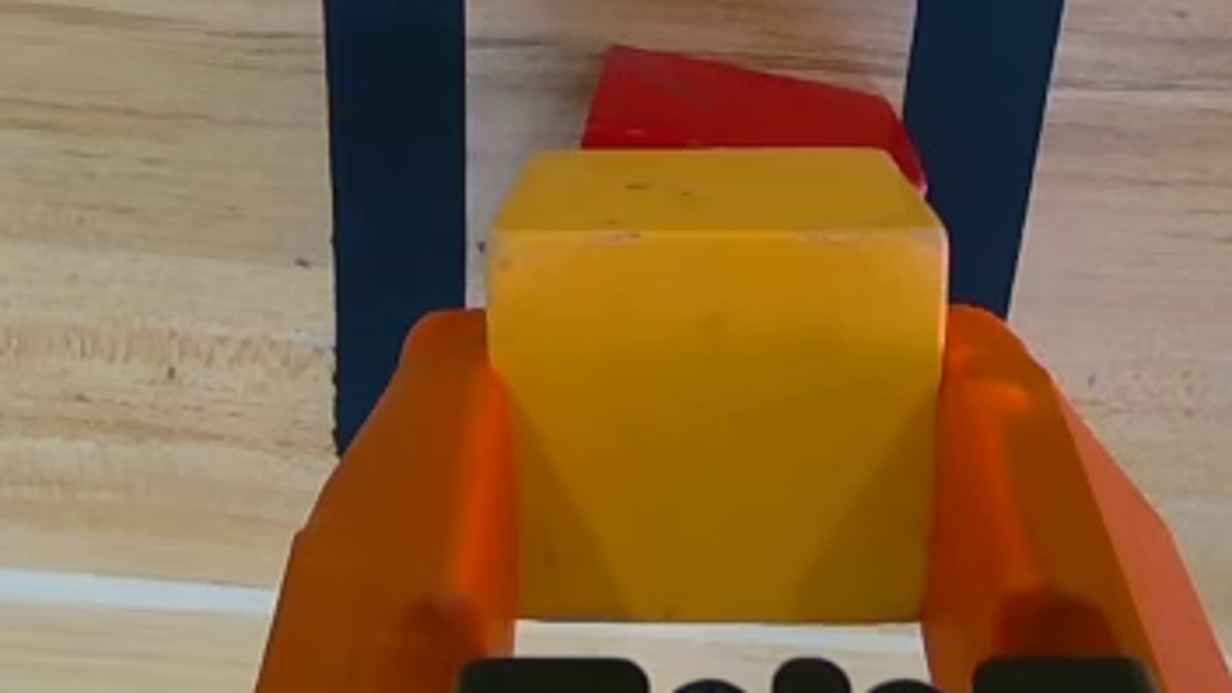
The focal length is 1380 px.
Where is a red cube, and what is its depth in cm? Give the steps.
Location: (740, 99)
Opposite edges: (591, 95), (907, 138)
Apparent size = √((907 - 591)² + (138 - 95)²) = 319 px
Physical size ≈ 4.2 cm
Distance = focal length × physical size / apparent size = 1380 × 4.2 / 319 = 18.2 cm
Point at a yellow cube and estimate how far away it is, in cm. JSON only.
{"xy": [719, 383], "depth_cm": 12.1}
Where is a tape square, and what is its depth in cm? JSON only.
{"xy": [386, 113], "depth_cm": 19.7}
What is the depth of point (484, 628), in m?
0.10
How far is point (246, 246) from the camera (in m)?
0.21
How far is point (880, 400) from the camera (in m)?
0.12
